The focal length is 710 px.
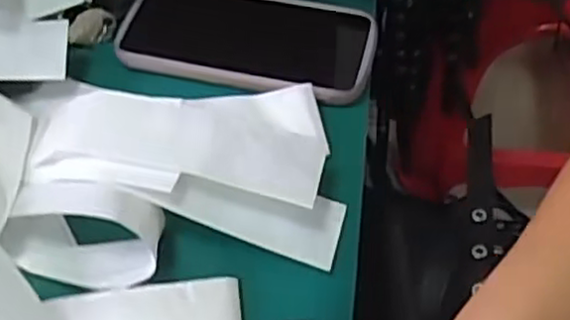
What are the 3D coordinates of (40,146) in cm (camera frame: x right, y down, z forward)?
(-14.6, -0.8, 42.0)

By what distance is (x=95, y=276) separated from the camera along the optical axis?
1.234 ft

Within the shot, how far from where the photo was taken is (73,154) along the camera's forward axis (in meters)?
0.40

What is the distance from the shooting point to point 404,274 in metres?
0.51

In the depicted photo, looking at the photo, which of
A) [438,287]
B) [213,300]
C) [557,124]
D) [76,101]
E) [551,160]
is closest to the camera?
[213,300]

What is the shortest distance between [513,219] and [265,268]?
916mm

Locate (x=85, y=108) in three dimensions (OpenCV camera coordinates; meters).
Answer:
(-0.119, -0.031, 0.418)

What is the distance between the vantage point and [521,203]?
46.74 inches

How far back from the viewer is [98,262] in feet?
1.26

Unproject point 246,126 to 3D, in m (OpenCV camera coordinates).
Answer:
(-0.023, -0.020, 0.414)

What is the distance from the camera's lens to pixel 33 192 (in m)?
0.39

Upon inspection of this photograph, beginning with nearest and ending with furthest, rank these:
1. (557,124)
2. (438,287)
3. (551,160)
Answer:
1. (438,287)
2. (551,160)
3. (557,124)

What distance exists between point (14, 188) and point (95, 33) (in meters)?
0.14

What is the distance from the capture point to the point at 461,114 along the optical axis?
100.1 cm

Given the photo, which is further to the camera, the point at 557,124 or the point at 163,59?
the point at 557,124

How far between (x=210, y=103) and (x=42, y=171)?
10.5cm

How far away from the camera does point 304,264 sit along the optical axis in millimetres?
381

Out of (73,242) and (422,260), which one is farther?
(422,260)

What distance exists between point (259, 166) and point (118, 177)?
7.6 cm

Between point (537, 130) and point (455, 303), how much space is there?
3.756ft

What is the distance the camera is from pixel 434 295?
493 millimetres

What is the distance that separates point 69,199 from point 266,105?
129 millimetres

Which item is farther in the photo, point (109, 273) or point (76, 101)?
point (76, 101)
